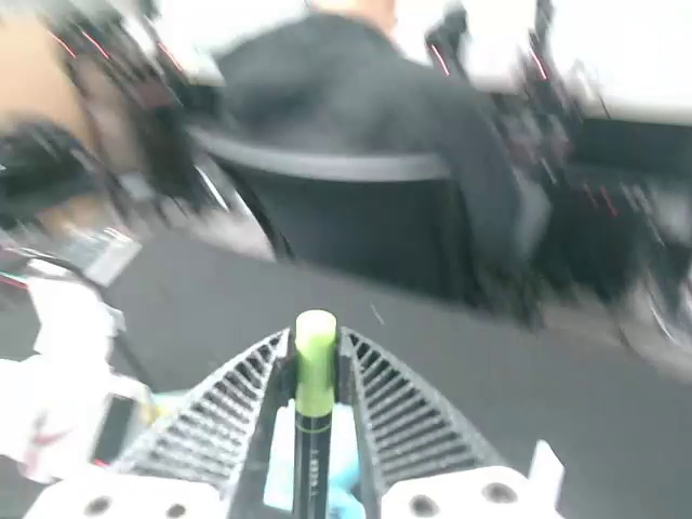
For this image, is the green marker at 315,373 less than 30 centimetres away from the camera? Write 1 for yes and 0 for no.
1

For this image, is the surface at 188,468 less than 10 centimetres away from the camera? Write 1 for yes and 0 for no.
1

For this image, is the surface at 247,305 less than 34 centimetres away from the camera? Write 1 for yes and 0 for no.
0

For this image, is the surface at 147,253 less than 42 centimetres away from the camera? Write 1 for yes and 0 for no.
0

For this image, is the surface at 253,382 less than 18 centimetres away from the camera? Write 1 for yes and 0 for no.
1

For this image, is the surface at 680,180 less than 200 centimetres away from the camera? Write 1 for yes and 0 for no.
1

